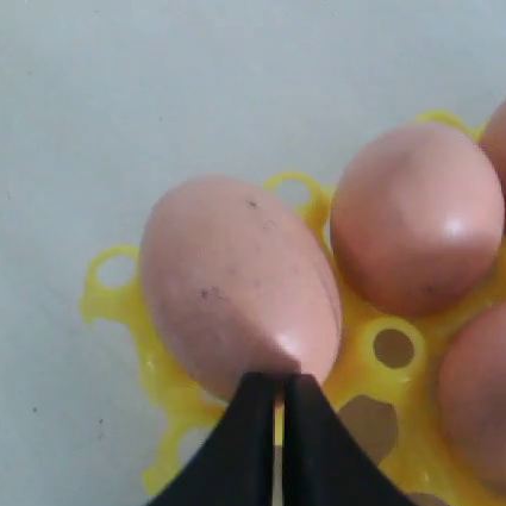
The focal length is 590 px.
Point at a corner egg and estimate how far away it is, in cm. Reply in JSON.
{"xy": [236, 280], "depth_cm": 11.9}
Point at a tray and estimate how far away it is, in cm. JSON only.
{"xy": [503, 268], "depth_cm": 15.1}
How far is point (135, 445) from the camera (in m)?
0.170
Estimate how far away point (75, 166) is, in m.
0.212
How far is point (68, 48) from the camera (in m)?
0.238
